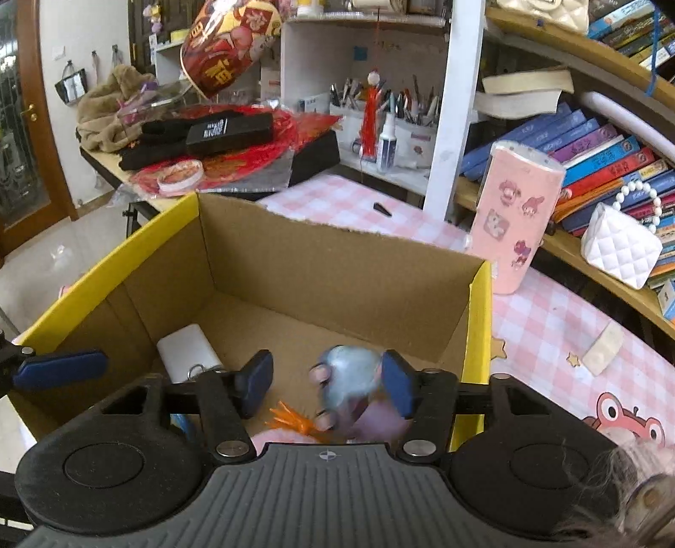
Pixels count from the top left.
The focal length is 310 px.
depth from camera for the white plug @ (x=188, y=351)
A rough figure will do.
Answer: Approximately 22 cm
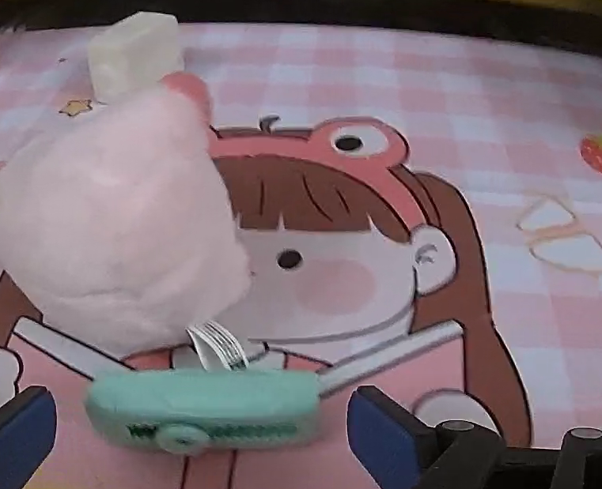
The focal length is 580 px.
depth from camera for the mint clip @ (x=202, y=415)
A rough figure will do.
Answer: Approximately 15 cm
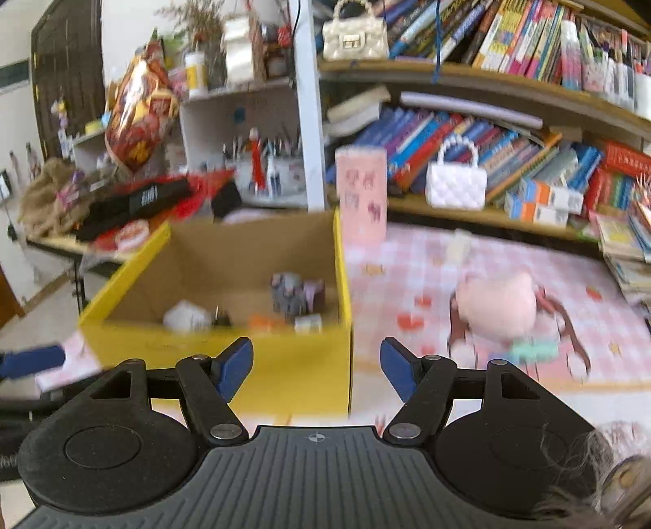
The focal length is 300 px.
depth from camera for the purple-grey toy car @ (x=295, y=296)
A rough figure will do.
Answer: Approximately 35 cm
